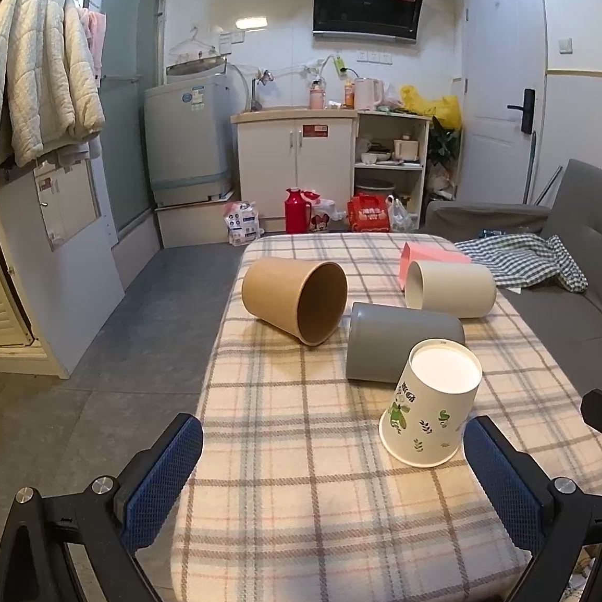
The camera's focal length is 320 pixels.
**Which object lies further away from the lens, the brown paper cup at pixel (x=297, y=298) or the plaid table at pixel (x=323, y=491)?
1: the brown paper cup
2: the plaid table**
1

**Give me the longest visible dimension of the brown paper cup at pixel (x=297, y=298).
1: 11.6 cm
2: 18.8 cm
3: 7.2 cm**
1

**Wider than 3 cm? I mean the brown paper cup at pixel (x=297, y=298).
1: No
2: Yes**
2

**Compute the norm of the vector from the cream cup at pixel (x=451, y=289) to the brown paper cup at pixel (x=297, y=298).
1: 17.4 cm
2: 3.7 cm
3: 8.0 cm
4: 37.9 cm**
1

**which of the cream cup at pixel (x=451, y=289) and the grey cup at pixel (x=398, y=342) does the camera see from farther away
1: the cream cup
2: the grey cup**
1

